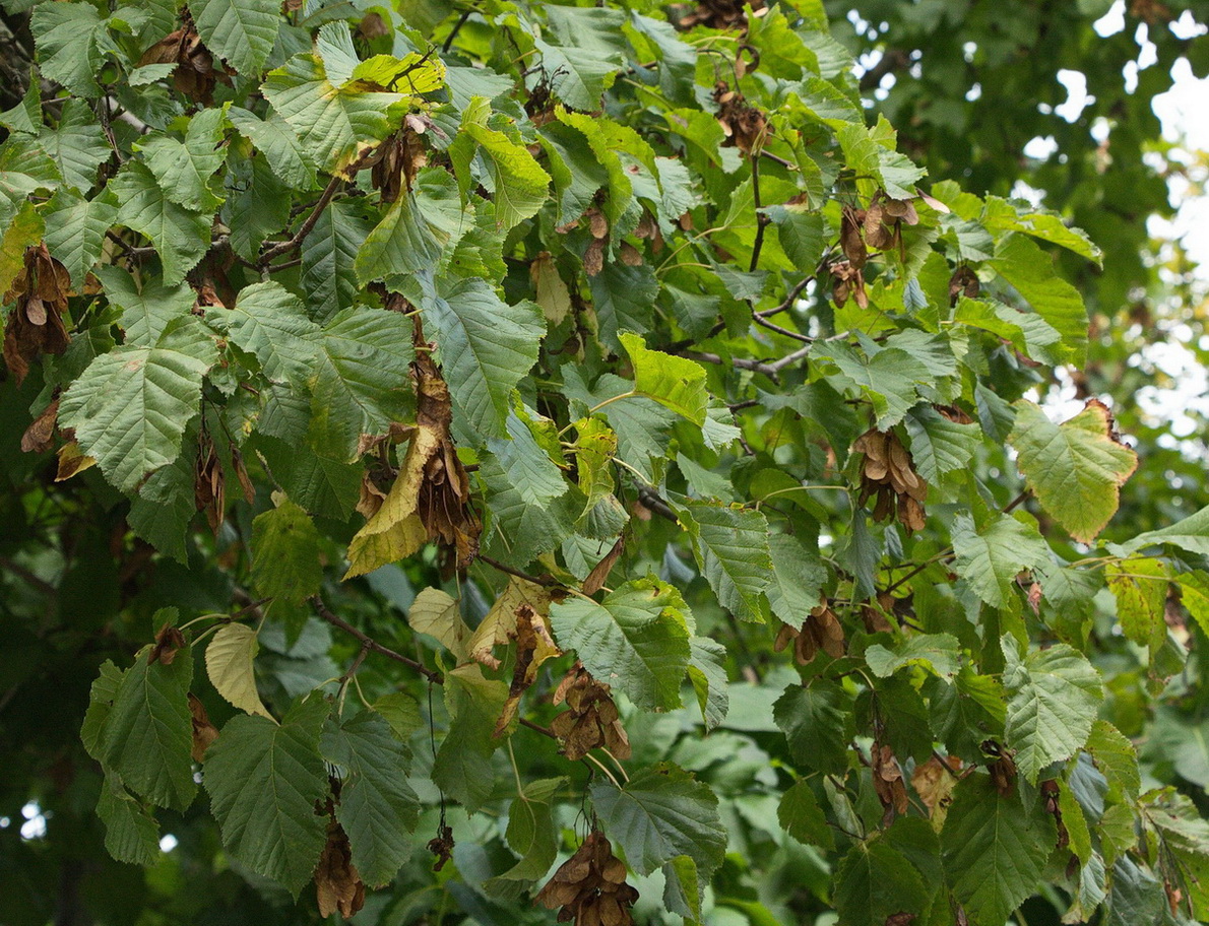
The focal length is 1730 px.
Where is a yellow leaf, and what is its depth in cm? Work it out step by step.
Position in the image: (395, 513)
Edge pixels: (363, 575), (435, 430)
Apparent size = sqrt((435 - 363)**2 + (575 - 430)**2) = 162 px
Real size ~ 9.3 cm
Depth = focal length * real size / apparent size = 1730 * 9.3 / 162 = 99.3 cm
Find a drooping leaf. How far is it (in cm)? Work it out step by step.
Position in the image: (271, 792)
Edge pixels: (266, 717), (273, 879)
Apparent size = sqrt((273 - 266)**2 + (879 - 717)**2) = 162 px
Real size ~ 10.2 cm
Depth = focal length * real size / apparent size = 1730 * 10.2 / 162 = 108.9 cm
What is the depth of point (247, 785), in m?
1.091
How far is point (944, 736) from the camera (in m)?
1.209
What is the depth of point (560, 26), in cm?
132.9
